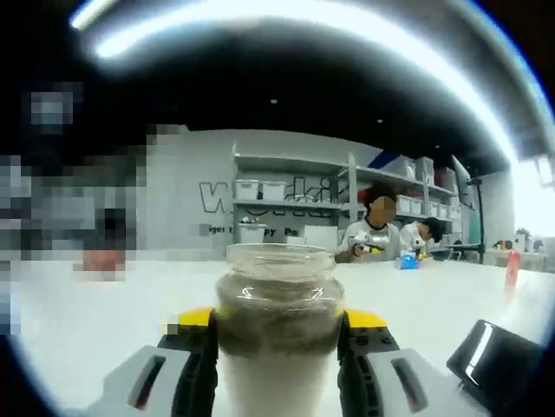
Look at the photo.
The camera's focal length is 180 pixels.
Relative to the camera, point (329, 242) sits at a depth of 2.19 m.
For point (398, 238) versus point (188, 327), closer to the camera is point (188, 327).
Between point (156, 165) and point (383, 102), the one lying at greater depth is point (156, 165).
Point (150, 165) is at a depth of 2.30 m.
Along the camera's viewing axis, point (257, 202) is 2.09 m out.
